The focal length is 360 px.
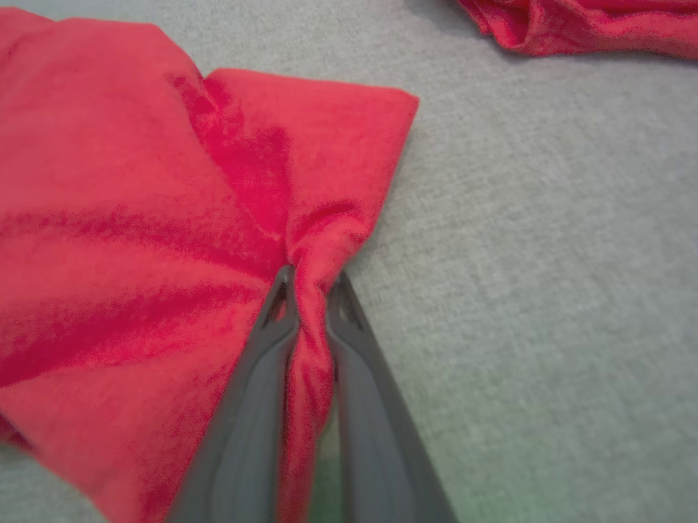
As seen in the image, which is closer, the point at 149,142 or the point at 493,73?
the point at 149,142

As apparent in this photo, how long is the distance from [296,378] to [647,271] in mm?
96

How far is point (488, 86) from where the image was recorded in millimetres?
133

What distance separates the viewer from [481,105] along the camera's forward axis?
0.129 m

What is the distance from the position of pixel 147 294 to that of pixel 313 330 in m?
0.042

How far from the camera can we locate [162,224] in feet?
0.289

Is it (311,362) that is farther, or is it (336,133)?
(336,133)

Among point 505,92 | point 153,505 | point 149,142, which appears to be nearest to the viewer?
point 153,505

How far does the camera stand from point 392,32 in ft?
0.497

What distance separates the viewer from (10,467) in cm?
7.8

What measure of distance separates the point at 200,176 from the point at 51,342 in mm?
55

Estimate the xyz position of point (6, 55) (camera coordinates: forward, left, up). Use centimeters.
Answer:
(11.1, 12.2, 7.4)

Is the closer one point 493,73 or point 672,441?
point 672,441

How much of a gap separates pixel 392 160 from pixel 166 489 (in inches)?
3.83

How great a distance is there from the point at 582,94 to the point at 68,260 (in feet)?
0.560

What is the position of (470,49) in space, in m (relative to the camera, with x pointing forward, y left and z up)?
(0.144, -0.048, 0.085)

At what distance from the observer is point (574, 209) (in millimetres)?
108

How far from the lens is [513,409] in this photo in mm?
84

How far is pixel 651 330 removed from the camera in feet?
0.300

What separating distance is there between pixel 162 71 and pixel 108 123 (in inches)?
0.90

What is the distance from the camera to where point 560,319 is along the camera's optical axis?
0.093 m

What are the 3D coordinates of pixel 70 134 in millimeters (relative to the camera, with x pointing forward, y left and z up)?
(93, 79, 36)

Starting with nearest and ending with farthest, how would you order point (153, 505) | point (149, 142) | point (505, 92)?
point (153, 505) → point (149, 142) → point (505, 92)
